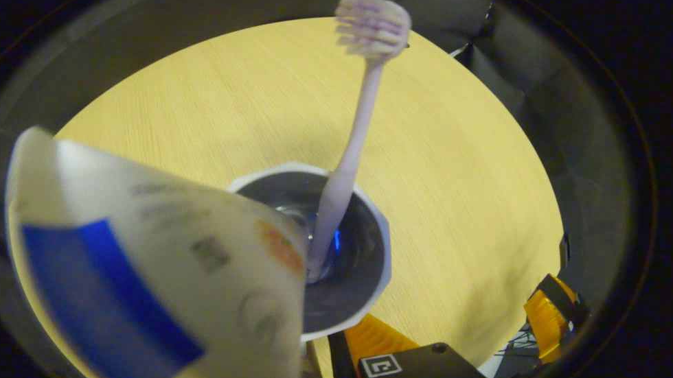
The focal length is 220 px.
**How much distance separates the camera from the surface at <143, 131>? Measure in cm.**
14.1 centimeters

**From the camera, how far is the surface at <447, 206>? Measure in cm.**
22.6 centimeters

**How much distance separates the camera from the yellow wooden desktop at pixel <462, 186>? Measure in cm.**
24.5 centimeters

